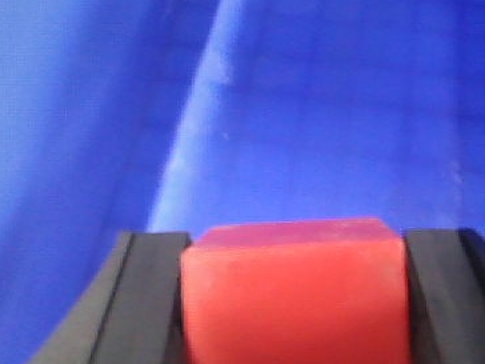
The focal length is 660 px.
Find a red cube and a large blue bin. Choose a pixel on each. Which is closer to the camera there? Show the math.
Red cube: at (297, 306), depth ≈ 9.4 cm
Large blue bin: at (419, 12), depth ≈ 43.1 cm
Compare the depths: 9.4 < 43.1
Answer: red cube
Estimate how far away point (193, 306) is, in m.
0.09
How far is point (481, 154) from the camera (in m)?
0.37
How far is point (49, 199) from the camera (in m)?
0.28
